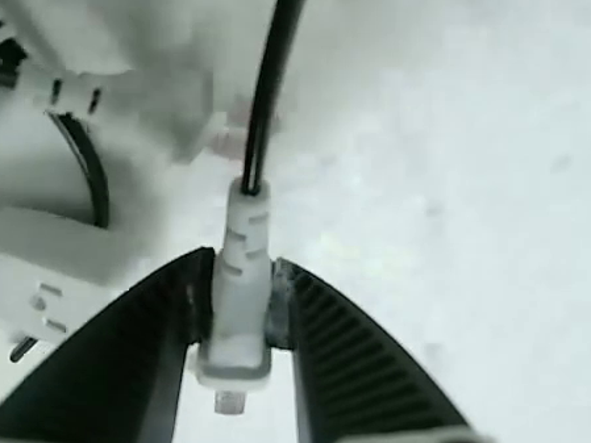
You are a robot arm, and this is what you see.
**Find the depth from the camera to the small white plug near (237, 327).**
Depth: 12 cm.

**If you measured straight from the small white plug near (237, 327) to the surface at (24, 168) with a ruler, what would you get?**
Straight line: 8 cm.

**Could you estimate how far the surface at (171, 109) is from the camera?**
About 13 cm.

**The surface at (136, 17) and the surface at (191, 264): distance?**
Around 5 cm, point to point.

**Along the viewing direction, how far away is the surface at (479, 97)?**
Close to 13 cm.

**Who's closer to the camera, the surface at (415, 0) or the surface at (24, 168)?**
Should be the surface at (415, 0).

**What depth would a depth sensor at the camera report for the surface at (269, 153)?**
Roughly 14 cm from the viewpoint.

